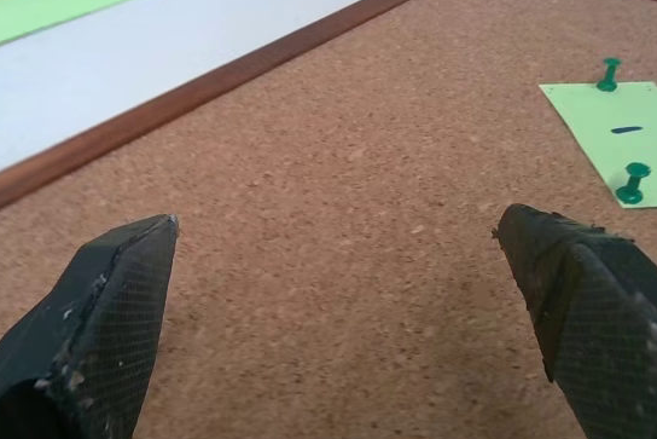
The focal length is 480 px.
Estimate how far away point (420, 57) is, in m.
0.230
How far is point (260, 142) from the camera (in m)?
0.188
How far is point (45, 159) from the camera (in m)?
0.183
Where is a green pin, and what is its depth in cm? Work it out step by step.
Position in the image: (629, 194)
Edges: (626, 203), (639, 162)
Size in pixels = √((639 - 626)² + (203 - 162)²) = 43 px
Actual size ≈ 1.4 cm
Depth = focal length × actual size / size in pixels = 480 × 1.4 / 43 = 15.6 cm
